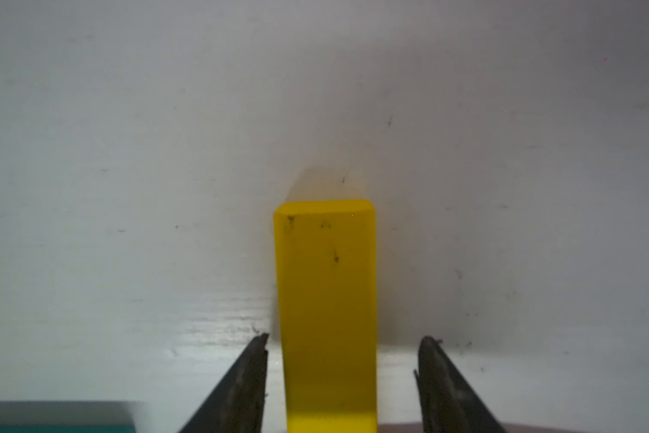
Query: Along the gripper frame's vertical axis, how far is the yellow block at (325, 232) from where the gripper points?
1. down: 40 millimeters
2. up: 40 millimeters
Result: 2
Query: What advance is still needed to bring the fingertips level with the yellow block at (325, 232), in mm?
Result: 8 millimeters.
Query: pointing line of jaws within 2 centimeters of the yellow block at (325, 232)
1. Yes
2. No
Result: 2
